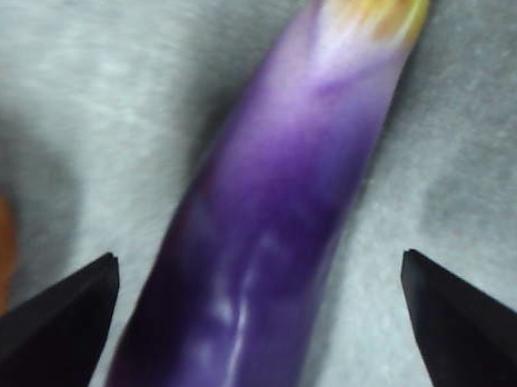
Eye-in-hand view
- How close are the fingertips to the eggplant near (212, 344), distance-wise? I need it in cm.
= 3.3
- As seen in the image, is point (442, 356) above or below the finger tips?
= below
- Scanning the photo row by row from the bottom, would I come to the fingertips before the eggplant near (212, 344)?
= no
